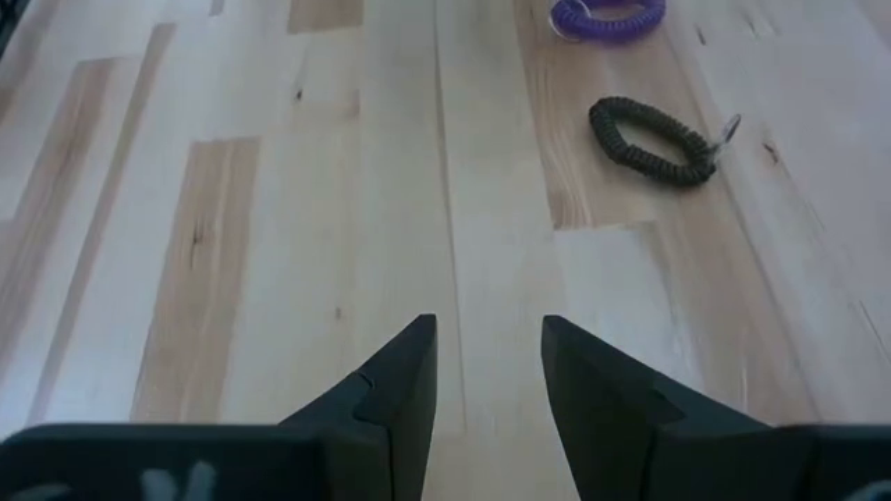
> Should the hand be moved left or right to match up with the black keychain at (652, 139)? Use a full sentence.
Horizontally, the black keychain at (652, 139) is offset from the gripper to the right.
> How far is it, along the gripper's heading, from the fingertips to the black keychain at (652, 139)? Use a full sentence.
Projected onto the approach axis, the distance from the fingertips to the black keychain at (652, 139) comes to 0.118 meters.
